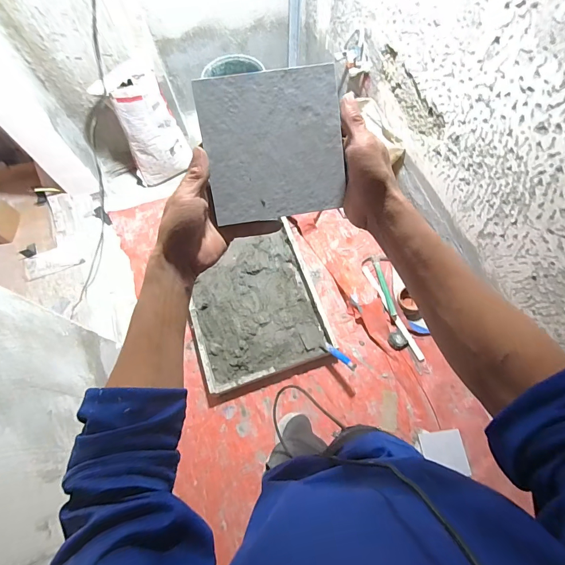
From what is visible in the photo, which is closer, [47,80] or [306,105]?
[306,105]

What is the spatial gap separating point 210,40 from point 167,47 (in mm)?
215

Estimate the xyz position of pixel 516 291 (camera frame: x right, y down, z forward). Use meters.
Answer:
(0.739, 0.026, 1.111)

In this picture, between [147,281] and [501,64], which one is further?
[501,64]

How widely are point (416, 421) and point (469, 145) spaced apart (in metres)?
1.011

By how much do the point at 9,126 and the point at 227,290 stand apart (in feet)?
3.620

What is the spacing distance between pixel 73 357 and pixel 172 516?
88.1cm

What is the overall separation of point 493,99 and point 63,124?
171.1cm

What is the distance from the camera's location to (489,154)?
1.020m

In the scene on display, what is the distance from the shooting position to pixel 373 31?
1.370m

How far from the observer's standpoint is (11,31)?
1.304 metres

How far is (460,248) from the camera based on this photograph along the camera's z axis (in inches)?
51.30

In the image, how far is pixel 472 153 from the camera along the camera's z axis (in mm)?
1086

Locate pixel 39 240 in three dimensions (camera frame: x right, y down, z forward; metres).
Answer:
(-1.181, -0.206, 1.727)

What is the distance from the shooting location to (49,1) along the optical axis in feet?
4.216

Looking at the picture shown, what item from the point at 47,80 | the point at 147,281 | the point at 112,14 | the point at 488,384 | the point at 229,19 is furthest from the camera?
the point at 229,19

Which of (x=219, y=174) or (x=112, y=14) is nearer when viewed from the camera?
(x=219, y=174)

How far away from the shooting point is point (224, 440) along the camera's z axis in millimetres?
1398

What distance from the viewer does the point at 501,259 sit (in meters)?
1.127

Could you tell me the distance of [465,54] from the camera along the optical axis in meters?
0.982

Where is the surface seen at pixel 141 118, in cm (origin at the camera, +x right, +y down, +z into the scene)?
(-63.2, -73.7, 156.7)

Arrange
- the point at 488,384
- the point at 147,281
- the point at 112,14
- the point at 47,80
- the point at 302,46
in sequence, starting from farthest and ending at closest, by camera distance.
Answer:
the point at 302,46
the point at 47,80
the point at 112,14
the point at 147,281
the point at 488,384

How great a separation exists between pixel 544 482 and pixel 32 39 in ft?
6.397
